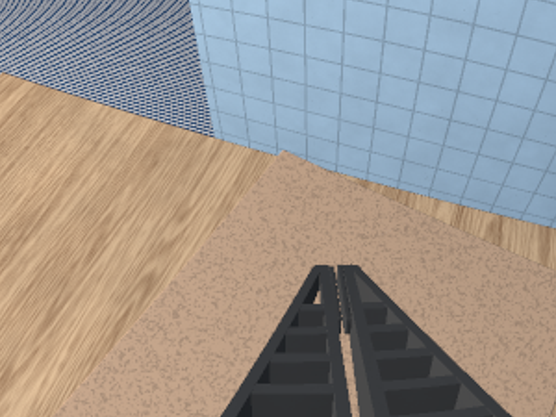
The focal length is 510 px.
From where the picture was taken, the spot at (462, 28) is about 23.1 inches away.
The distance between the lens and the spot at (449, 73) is 25.6 inches.
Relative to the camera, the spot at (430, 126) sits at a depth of 29.3 inches.
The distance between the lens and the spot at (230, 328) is 9.2 inches.
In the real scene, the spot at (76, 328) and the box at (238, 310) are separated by 4.5 inches, point to point.
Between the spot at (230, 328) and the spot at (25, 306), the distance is 5.8 inches.
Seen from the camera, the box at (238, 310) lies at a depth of 9.4 inches.
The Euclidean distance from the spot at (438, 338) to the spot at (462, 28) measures 19.2 inches.
